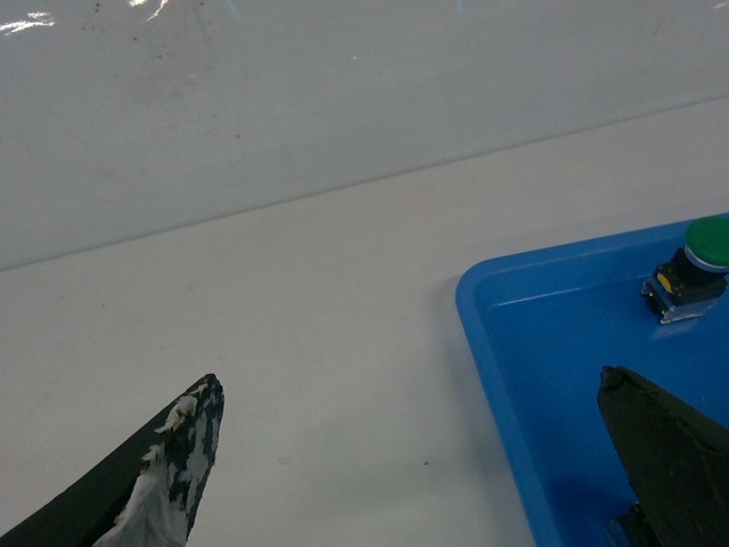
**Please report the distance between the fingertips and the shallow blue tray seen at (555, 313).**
270 mm.

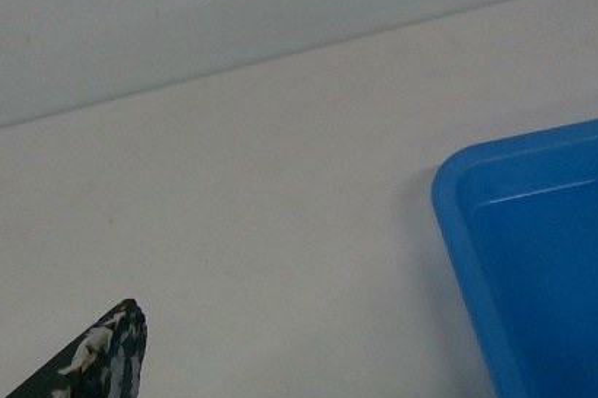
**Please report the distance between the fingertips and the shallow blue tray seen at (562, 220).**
264 mm.

